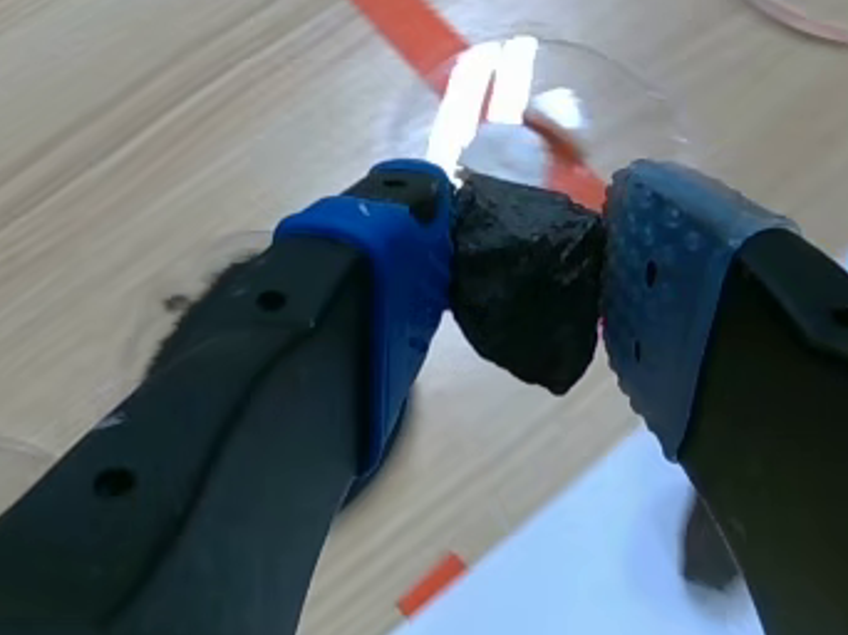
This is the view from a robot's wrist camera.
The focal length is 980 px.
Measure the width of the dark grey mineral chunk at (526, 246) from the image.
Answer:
2.1cm
